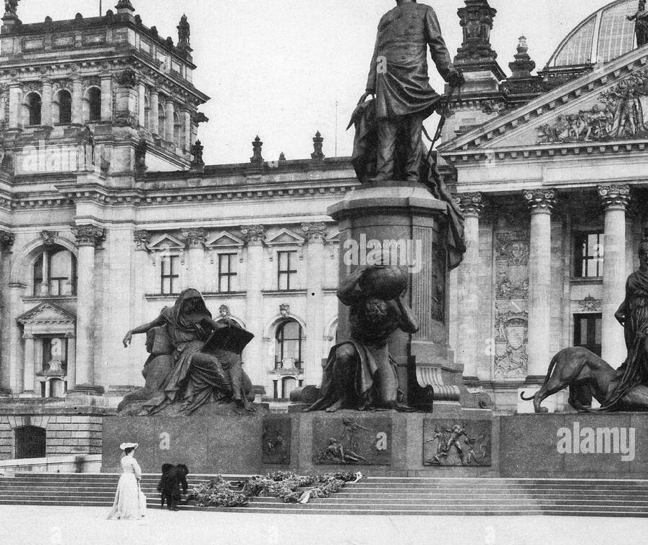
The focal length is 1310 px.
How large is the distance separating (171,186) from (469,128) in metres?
17.3

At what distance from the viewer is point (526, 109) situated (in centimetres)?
5799

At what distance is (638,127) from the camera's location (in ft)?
186

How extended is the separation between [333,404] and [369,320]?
5.09 feet

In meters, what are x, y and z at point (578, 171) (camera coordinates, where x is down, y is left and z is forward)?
(-4.49, -11.28, 57.79)

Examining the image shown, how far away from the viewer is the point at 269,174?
69.5 m

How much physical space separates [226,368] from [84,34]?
5278 centimetres

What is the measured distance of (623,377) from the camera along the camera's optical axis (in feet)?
71.4

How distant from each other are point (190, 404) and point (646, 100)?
38113mm

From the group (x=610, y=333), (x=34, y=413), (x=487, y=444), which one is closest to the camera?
(x=487, y=444)

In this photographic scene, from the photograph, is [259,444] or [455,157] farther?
[455,157]

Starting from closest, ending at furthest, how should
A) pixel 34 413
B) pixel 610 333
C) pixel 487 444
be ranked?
pixel 487 444 → pixel 610 333 → pixel 34 413

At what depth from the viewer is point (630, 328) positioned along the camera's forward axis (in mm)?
21892

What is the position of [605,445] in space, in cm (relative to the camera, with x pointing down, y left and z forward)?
(285, -464, 2143)

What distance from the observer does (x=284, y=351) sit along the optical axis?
68.4m

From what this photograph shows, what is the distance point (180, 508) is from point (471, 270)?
40.5 m

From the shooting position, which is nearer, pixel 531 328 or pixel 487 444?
pixel 487 444

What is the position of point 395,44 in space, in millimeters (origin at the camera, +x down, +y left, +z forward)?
(-3753, -1174, 21652)

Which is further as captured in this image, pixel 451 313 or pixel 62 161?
pixel 62 161

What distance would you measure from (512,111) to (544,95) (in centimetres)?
179

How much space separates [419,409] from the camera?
20666 millimetres

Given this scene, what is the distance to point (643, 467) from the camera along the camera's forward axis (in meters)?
21.2

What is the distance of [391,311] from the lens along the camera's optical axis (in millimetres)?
20312
